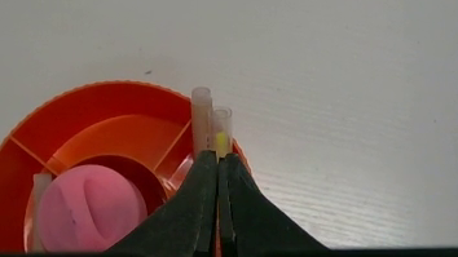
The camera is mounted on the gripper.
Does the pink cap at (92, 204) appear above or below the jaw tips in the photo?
below
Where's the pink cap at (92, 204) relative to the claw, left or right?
left
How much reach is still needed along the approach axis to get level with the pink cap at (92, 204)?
15mm
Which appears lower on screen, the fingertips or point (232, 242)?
point (232, 242)
